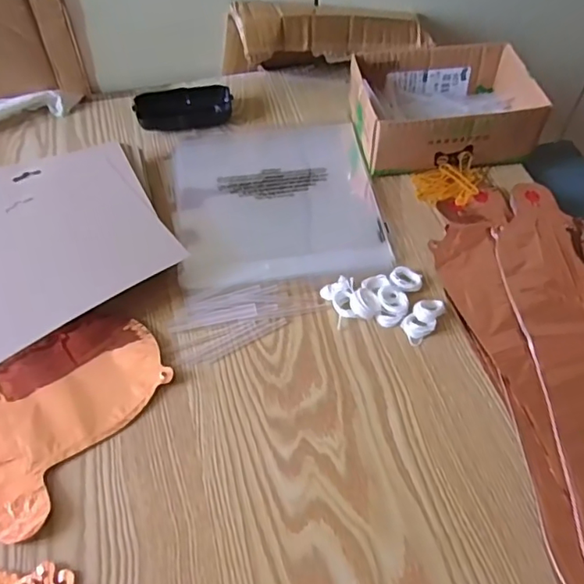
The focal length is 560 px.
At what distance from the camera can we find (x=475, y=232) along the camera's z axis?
54.7 centimetres

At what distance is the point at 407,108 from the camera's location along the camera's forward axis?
0.63m

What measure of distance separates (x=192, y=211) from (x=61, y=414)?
0.23 m

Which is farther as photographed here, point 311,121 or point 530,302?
point 311,121

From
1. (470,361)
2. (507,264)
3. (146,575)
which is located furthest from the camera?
(507,264)

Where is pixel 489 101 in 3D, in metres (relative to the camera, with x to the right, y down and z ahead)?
(0.226, -0.218, 0.636)

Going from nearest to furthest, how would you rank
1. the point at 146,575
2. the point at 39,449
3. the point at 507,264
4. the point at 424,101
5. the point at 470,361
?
the point at 146,575
the point at 39,449
the point at 470,361
the point at 507,264
the point at 424,101

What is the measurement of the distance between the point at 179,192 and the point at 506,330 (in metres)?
0.35

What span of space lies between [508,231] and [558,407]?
17.5 centimetres

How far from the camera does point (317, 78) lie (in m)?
0.71

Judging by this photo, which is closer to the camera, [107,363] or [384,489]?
[384,489]

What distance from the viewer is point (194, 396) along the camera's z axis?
45.6 centimetres

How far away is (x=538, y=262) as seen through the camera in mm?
520

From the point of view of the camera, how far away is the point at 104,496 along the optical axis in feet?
1.35

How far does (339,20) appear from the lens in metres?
0.67

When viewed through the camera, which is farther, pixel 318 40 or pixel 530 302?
pixel 318 40

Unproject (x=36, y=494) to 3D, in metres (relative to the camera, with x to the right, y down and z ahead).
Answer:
(-0.186, 0.147, 0.404)

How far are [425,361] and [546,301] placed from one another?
12.7 centimetres

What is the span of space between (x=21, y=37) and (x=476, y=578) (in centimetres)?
68.7

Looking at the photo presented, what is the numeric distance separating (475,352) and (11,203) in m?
0.46

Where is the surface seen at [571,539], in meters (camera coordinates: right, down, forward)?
(0.196, 0.174, 0.390)

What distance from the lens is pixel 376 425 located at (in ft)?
1.44

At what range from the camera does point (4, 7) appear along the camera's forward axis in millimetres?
595
